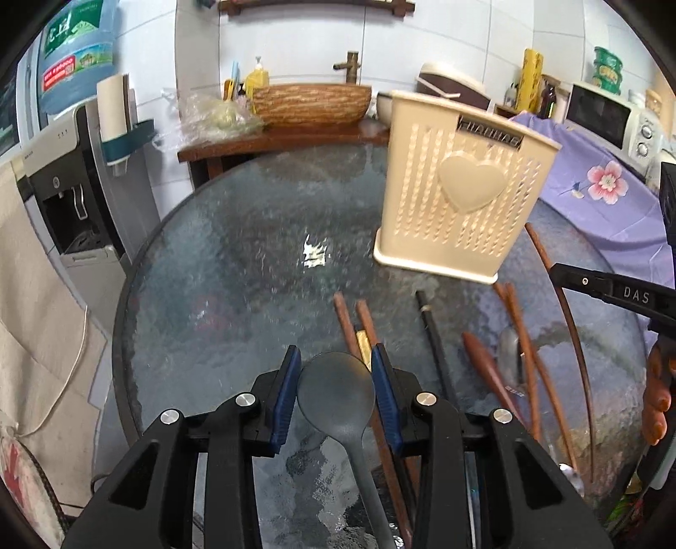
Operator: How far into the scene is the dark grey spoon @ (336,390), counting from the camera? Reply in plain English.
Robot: Close to 10.6 cm.
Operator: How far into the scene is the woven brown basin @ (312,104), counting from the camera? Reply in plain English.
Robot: Close to 57.3 cm.
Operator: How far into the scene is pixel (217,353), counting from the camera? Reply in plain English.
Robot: Close to 17.3 cm.
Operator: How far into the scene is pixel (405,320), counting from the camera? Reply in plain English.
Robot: Close to 20.3 cm.
